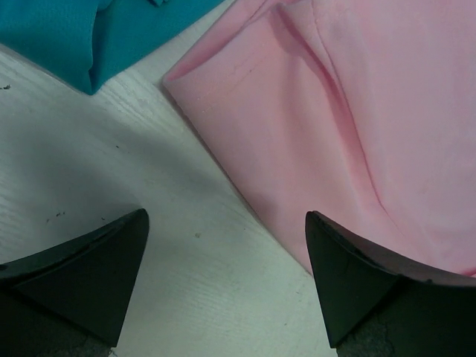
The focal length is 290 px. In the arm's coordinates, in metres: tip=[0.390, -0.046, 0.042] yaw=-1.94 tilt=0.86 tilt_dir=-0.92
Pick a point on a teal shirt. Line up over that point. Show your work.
Teal shirt: pixel (74, 30)
Going straight down, the gripper lands at: (205, 203)
Offset right in the picture ≈ -0.062 m
Offset up in the picture ≈ 0.079 m
Picture right, in the arm's axes = (cos(yaw), sin(yaw)) = (cos(-1.94), sin(-1.94)) = (-0.361, -0.933)
Picture up, in the arm's axes = (-sin(yaw), cos(yaw)) = (0.933, -0.361)
Move = offset right × picture right + offset up × picture up = -0.062 × (-0.361, -0.933) + 0.079 × (0.933, -0.361) = (0.096, 0.029) m
Goal = tip + move = (0.390, -0.046) + (0.096, 0.029) = (0.486, -0.017) m
Distance to move = √(0.096² + 0.029²) = 0.100 m
Already lined up (within 0.02 m)? 0.100 ≥ 0.02, so no
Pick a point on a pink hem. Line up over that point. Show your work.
Pink hem: pixel (357, 111)
Going straight down, the gripper lands at: (205, 203)
Offset right in the picture ≈ 0.120 m
Offset up in the picture ≈ 0.056 m
Picture right, in the arm's axes = (cos(yaw), sin(yaw)) = (cos(-1.94), sin(-1.94)) = (-0.361, -0.933)
Picture up, in the arm's axes = (-sin(yaw), cos(yaw)) = (0.933, -0.361)
Move = offset right × picture right + offset up × picture up = 0.120 × (-0.361, -0.933) + 0.056 × (0.933, -0.361) = (0.009, -0.132) m
Goal = tip + move = (0.390, -0.046) + (0.009, -0.132) = (0.399, -0.178) m
Distance to move = √(0.009² + (-0.132)²) = 0.132 m
Already lined up (within 0.02 m)? 0.132 ≥ 0.02, so no
